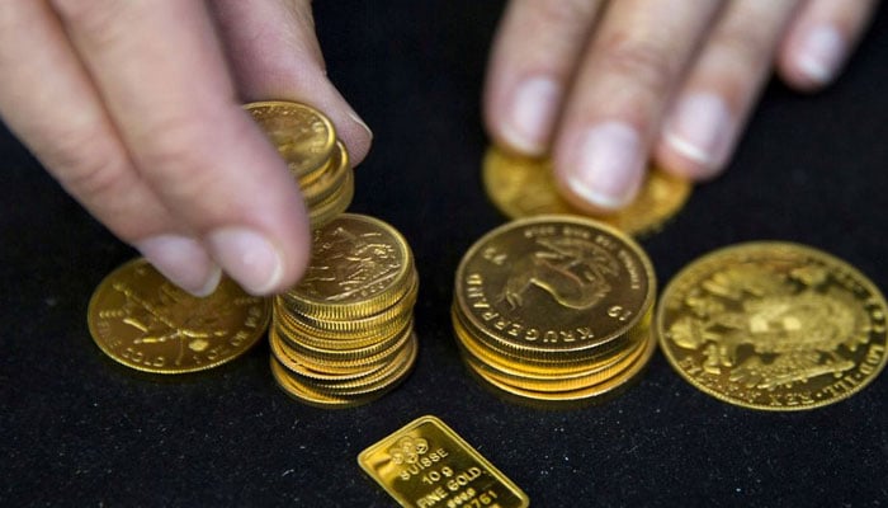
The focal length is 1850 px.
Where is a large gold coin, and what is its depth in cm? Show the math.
Pixel: (774, 325)
Edge pixels: (657, 315), (883, 335)
Size in the image = √((883 − 657)² + (335 − 315)²) = 227 px
True size ≈ 3.9 cm
Depth = focal length × true size ÷ size in the image = 1850 × 3.9 ÷ 227 = 31.8 cm
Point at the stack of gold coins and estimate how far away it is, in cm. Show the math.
Pixel: (556, 307)
Edge pixels: (454, 307), (650, 310)
Size in the image = √((650 − 454)² + (310 − 307)²) = 196 px
True size ≈ 3.2 cm
Depth = focal length × true size ÷ size in the image = 1850 × 3.2 ÷ 196 = 30.2 cm
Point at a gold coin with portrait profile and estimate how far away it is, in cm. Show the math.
Pixel: (543, 194)
Edge pixels: (482, 179), (680, 207)
Size in the image = √((680 − 482)² + (207 − 179)²) = 200 px
True size ≈ 3.8 cm
Depth = focal length × true size ÷ size in the image = 1850 × 3.8 ÷ 200 = 35.1 cm
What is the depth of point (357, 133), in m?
0.30
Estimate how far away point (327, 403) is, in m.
0.30
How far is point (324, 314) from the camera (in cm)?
29.2
